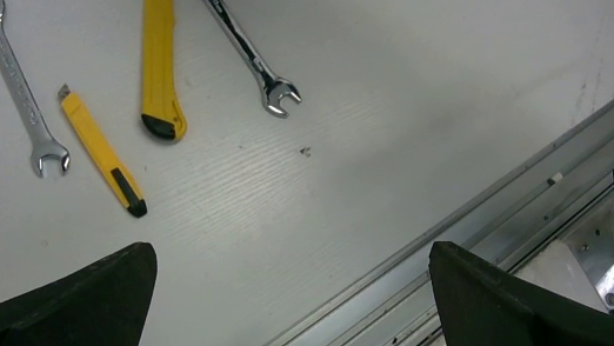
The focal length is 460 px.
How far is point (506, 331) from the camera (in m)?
0.092
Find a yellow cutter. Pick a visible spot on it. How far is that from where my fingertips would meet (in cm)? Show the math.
Where the fingertips would meet: at (290, 251), depth ~ 14.9 cm
Yellow cutter: at (89, 134), depth ~ 32.8 cm
Forward = object depth - fingertip depth = 32.8 - 14.9 = 17.9 cm
Right of the fingertips ~ -15.1 cm
Down from the fingertips ~ -6.4 cm
Straight-line distance = sqrt(forward**2 + right**2 + down**2) = sqrt(17.9**2 + (-15.1)**2 + (-6.4)**2) = 24.3 cm
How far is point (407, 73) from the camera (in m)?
0.431
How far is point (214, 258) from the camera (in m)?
0.347
